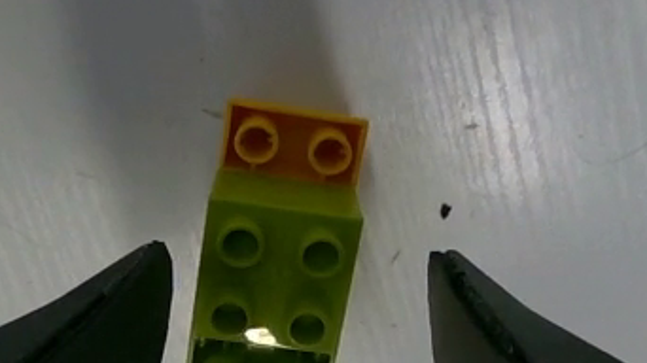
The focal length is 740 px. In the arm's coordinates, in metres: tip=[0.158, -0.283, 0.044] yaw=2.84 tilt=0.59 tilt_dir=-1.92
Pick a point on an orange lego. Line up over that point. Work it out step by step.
Orange lego: pixel (277, 140)
Where the gripper would land: (297, 258)
Offset right in the image ≈ -0.004 m
Offset up in the image ≈ 0.021 m
Image right, in the arm's axes = (cos(yaw), sin(yaw)) = (cos(2.84), sin(2.84)) = (-0.955, 0.297)
Image up, in the arm's axes = (-sin(yaw), cos(yaw)) = (-0.297, -0.955)
Move = offset right · image right + offset up · image up = -0.004 · (-0.955, 0.297) + 0.021 · (-0.297, -0.955) = (-0.002, -0.021) m
New position = tip + move = (0.158, -0.283) + (-0.002, -0.021) = (0.156, -0.304) m
Distance to move = √((-0.002)² + (-0.021)²) = 0.021 m
Lined up to begin with (within 0.02 m)? 0.021 ≥ 0.02, so no
